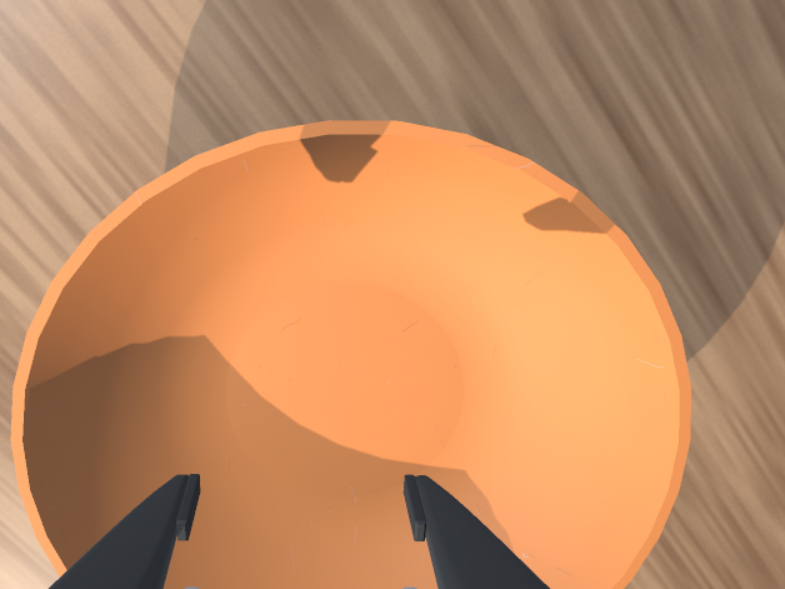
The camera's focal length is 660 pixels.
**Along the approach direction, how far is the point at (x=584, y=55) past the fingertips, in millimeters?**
It's 61 millimeters.

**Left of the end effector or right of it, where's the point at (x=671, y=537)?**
From what I can see, right.

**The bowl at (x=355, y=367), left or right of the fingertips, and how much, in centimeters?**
Just about 1.6 centimeters to the right.

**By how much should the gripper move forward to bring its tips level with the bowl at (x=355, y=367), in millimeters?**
57 millimeters ahead.

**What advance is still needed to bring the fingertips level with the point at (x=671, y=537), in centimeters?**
Roughly 6.1 centimeters ahead of the tips.

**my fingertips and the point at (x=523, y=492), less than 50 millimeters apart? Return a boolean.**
false

